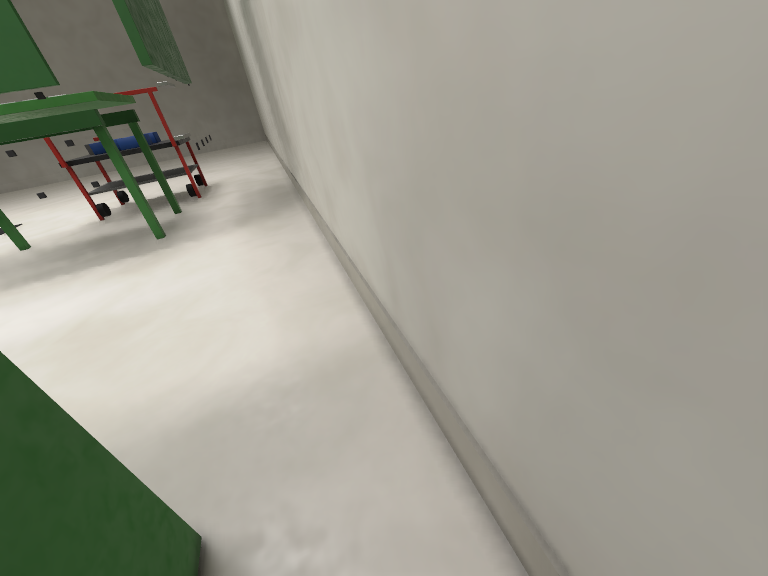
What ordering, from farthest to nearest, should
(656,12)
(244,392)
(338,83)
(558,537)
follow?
(244,392)
(338,83)
(558,537)
(656,12)

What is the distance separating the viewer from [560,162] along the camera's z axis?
213 mm

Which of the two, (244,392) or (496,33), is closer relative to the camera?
(496,33)

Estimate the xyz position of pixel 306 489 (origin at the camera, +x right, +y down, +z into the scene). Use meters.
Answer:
(-0.152, 0.395, 0.622)

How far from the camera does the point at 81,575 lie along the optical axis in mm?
338

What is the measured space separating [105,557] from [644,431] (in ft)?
1.879

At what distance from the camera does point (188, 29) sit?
6032 millimetres

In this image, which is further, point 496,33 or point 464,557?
point 464,557

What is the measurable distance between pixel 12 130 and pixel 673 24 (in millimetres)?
2659

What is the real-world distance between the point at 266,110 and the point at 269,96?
1.238 metres

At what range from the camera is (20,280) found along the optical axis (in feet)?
6.138

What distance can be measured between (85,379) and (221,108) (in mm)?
7501

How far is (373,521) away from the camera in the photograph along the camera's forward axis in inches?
21.99

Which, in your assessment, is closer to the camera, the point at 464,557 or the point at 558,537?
the point at 558,537

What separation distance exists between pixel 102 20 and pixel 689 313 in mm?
8855

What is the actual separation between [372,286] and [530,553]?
26.80 inches

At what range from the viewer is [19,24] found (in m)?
1.305

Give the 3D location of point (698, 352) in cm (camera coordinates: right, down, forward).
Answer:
(16.8, 3.4, 16.9)

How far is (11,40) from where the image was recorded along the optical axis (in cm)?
131.7

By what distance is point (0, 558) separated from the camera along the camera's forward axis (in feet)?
0.899

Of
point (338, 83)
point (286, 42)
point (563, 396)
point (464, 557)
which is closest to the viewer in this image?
point (563, 396)

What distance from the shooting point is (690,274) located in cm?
16.2

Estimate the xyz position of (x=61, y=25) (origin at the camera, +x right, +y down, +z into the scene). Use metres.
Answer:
(-5.560, -4.526, 5.467)
